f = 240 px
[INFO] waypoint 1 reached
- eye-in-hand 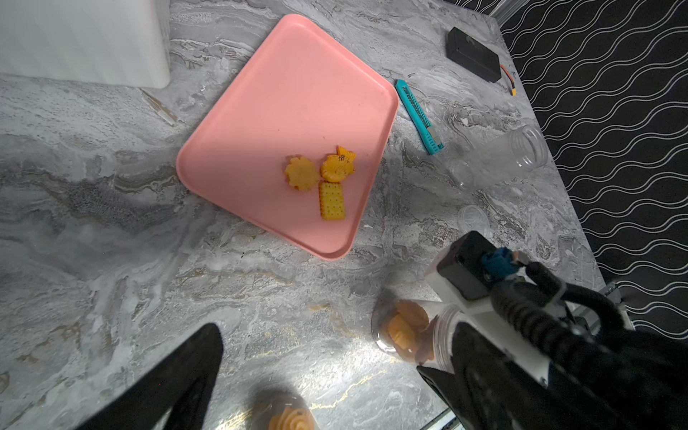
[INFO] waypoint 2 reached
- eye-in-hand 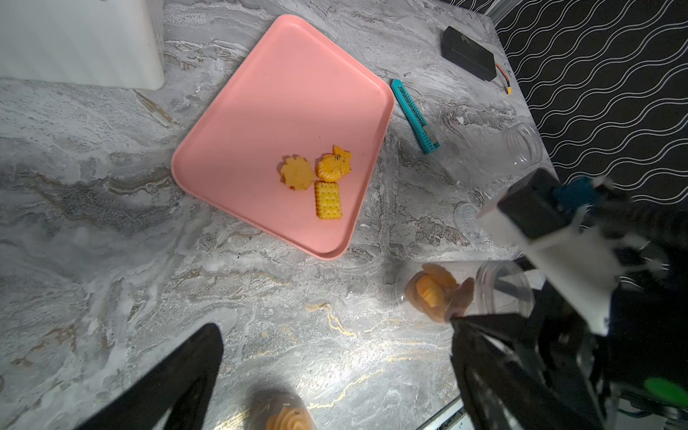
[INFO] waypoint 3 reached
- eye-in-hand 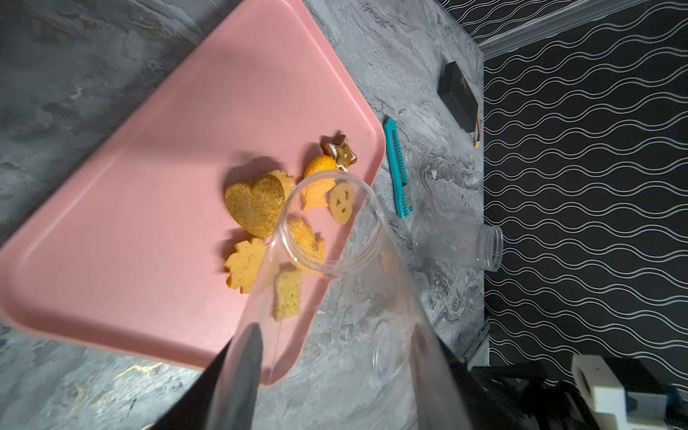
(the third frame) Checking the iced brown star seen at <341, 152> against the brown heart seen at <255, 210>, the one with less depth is the brown heart.
